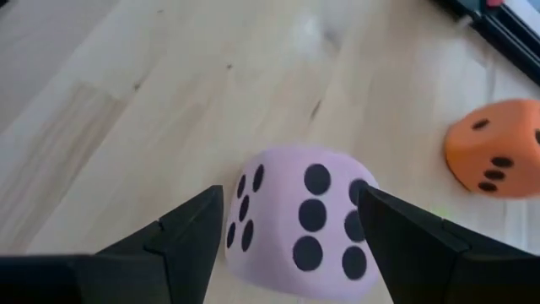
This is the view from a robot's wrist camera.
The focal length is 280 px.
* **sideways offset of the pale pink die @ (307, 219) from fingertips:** right by 0.01 metres
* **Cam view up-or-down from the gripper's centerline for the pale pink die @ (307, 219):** down
